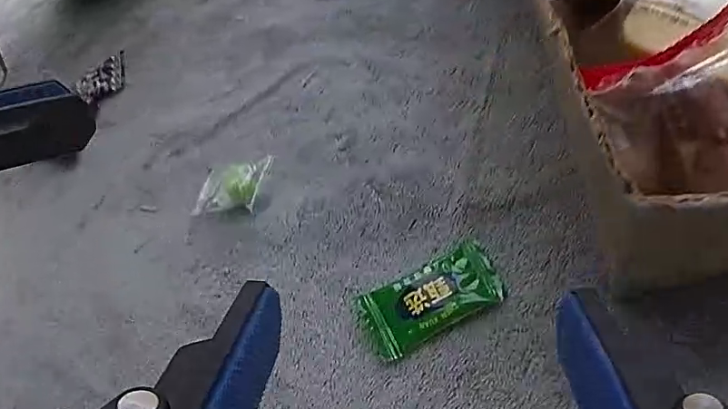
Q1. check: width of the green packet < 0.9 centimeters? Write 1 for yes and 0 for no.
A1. 0

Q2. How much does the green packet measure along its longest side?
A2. about 4.7 centimeters

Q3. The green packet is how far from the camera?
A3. about 18.0 centimeters

